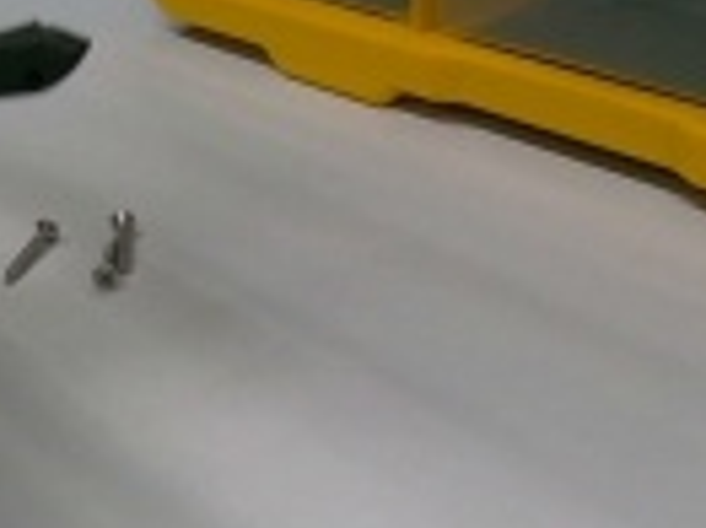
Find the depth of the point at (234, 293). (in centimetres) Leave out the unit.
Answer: 29.6
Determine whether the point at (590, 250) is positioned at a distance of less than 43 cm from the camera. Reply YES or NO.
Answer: YES
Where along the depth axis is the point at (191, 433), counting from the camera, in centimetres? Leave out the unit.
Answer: 24.9
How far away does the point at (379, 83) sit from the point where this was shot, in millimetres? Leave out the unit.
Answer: 385
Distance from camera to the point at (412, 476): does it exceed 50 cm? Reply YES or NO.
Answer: NO
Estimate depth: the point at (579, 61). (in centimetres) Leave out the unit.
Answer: 33.8
